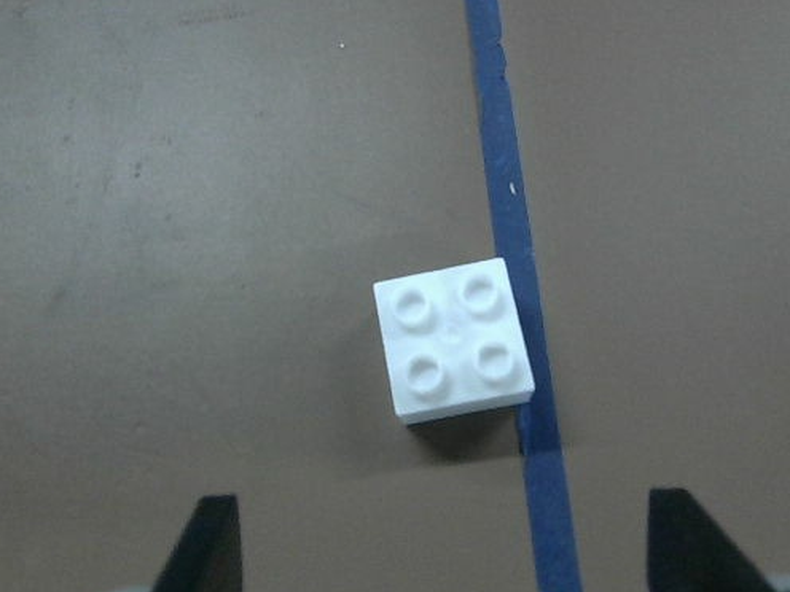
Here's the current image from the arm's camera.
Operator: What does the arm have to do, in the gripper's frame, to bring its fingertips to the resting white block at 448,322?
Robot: 0.003 m to the right, 0.040 m up, 0.015 m forward
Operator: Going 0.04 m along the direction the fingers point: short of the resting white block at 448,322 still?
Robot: no
